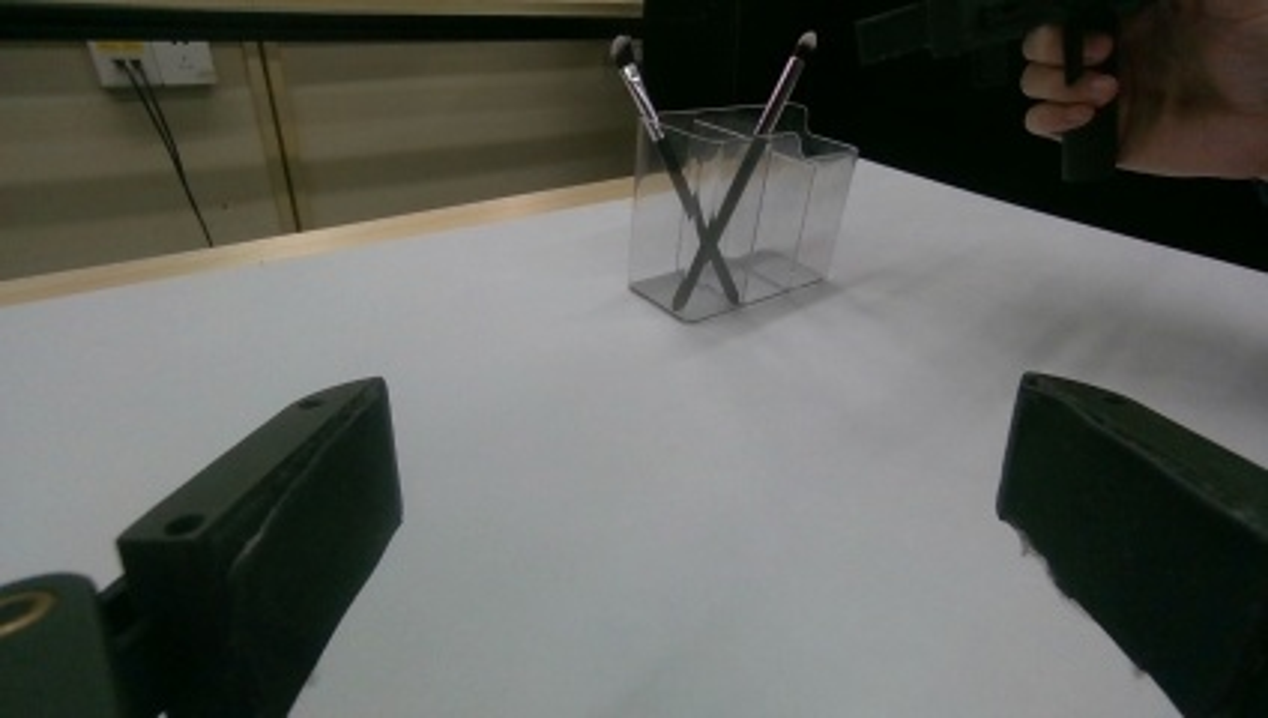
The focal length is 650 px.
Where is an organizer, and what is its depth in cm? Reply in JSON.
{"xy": [793, 192], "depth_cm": 36.1}
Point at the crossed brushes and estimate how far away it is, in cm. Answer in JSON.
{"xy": [659, 142], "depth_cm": 33.8}
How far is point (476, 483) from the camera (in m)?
0.243
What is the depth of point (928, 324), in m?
0.384
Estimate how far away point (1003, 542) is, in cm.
23.7
